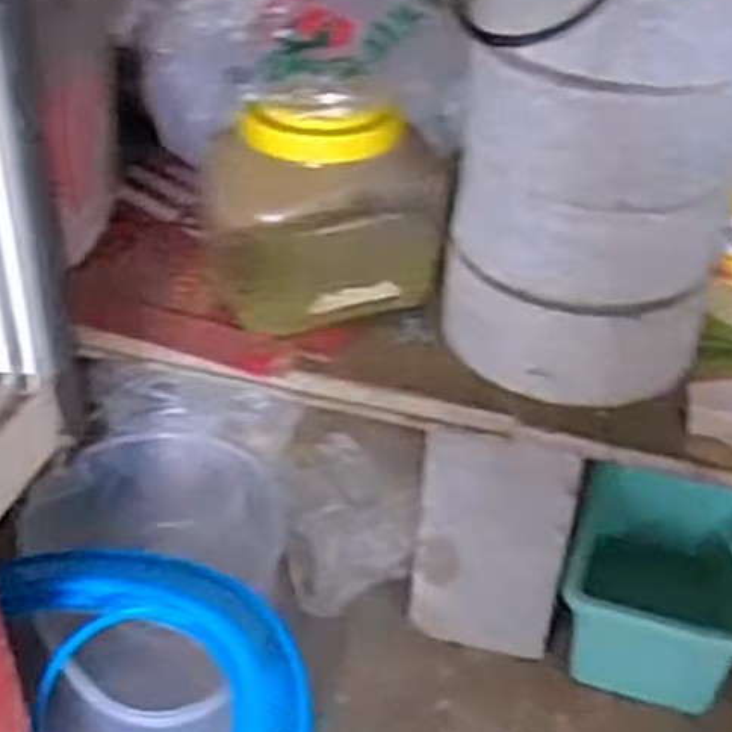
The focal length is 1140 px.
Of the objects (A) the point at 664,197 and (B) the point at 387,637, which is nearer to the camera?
(A) the point at 664,197

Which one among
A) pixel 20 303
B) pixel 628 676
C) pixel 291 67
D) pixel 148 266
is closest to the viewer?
pixel 20 303

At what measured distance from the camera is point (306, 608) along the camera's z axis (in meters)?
1.08

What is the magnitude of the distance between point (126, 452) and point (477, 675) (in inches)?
15.37

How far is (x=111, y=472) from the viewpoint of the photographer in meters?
1.10

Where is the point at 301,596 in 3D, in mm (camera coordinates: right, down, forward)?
(-61, 218, 1081)

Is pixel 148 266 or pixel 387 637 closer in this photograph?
pixel 148 266

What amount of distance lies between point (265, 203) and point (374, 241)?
0.326ft

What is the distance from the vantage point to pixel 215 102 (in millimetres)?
859

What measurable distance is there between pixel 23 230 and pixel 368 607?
0.56m

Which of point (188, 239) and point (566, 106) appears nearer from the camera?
point (566, 106)

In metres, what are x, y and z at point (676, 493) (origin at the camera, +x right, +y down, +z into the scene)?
(0.288, 0.119, 1.081)

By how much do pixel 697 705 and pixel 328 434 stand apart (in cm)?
39.4

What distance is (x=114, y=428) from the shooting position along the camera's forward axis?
3.528 ft

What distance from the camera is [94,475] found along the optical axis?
1097mm

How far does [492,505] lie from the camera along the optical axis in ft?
3.18

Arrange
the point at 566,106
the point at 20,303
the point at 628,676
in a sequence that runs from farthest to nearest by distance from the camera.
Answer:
the point at 628,676 > the point at 566,106 > the point at 20,303

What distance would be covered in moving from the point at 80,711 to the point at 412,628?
0.32 meters

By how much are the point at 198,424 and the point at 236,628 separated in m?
0.29

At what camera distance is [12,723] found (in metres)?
0.76

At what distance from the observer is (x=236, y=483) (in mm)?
1142

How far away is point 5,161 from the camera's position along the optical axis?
0.58 meters

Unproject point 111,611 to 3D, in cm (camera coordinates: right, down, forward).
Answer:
(-20.1, 19.4, 89.2)
